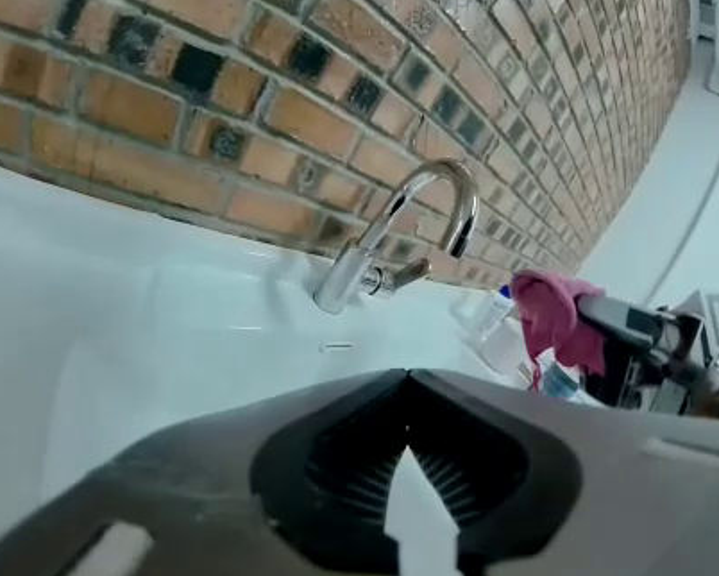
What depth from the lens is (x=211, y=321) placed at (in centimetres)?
30.2

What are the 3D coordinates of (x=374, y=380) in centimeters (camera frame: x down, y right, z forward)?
(3.5, 0.5, 10.2)

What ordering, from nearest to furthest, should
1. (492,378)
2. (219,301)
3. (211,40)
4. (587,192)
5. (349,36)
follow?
(211,40) < (349,36) < (219,301) < (492,378) < (587,192)

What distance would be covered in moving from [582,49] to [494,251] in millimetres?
519

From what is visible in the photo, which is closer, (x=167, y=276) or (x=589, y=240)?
(x=167, y=276)

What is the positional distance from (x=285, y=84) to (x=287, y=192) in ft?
0.429

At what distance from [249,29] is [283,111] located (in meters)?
0.094

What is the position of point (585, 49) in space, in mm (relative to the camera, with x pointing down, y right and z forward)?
(-479, 468, 300)

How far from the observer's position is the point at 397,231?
1.482 ft

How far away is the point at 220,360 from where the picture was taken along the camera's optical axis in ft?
0.990

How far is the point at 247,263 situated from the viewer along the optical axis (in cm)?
35.0

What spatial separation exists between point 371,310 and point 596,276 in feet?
4.249

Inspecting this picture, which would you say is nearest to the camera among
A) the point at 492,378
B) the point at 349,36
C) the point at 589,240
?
the point at 349,36

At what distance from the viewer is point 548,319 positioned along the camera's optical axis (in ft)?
0.746

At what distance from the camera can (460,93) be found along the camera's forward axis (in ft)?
1.009

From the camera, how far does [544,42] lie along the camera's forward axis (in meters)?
0.274

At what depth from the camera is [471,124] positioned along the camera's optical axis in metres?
0.350

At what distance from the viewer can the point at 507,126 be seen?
376 mm

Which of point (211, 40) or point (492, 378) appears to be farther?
point (492, 378)

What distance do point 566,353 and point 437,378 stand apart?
0.202m

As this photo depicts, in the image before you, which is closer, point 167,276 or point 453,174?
point 453,174

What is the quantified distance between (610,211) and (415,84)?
1.251m

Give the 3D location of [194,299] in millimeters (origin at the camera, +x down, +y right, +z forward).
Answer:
(19, -190, 297)
